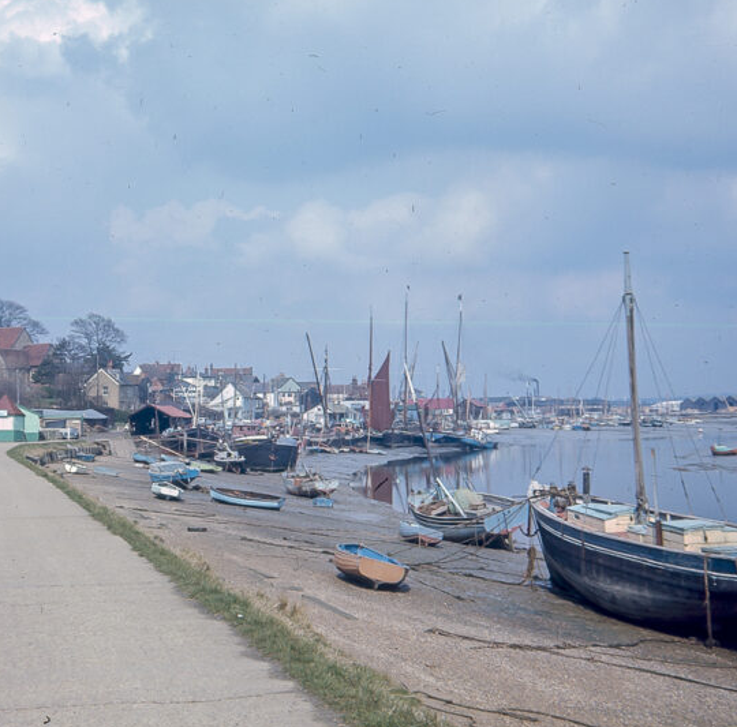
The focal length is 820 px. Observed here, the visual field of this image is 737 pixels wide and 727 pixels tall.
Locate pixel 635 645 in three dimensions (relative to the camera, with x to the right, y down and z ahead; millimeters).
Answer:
(5377, 5708, 17399)

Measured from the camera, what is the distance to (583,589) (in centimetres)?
2128

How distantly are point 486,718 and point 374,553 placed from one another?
11054 mm

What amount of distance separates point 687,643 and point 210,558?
1039 cm

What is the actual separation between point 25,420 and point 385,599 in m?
61.8

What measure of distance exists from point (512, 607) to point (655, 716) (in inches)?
362

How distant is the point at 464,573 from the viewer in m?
24.7

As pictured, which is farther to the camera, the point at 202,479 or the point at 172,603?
the point at 202,479

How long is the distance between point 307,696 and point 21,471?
33514 mm

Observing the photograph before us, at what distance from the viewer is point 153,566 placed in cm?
1454

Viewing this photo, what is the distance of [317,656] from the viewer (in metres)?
9.11

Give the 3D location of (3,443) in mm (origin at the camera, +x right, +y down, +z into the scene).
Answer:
(-30349, 6730, 67344)

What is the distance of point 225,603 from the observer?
11.4 meters

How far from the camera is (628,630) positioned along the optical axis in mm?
19015

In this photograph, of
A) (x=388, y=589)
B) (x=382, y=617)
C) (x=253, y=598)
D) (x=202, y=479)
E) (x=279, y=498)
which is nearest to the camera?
(x=253, y=598)

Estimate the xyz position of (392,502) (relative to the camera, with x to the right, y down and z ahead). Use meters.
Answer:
(1.37, 8.29, 49.89)

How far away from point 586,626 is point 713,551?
3.24 metres

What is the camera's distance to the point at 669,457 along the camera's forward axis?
77822 millimetres

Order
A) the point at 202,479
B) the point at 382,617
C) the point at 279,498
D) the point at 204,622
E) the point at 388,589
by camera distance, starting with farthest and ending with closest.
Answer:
the point at 202,479 > the point at 279,498 > the point at 388,589 > the point at 382,617 > the point at 204,622

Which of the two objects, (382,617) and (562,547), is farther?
(562,547)

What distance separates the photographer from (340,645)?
11459mm

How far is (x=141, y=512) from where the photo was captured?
29.1 meters

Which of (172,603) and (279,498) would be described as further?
(279,498)
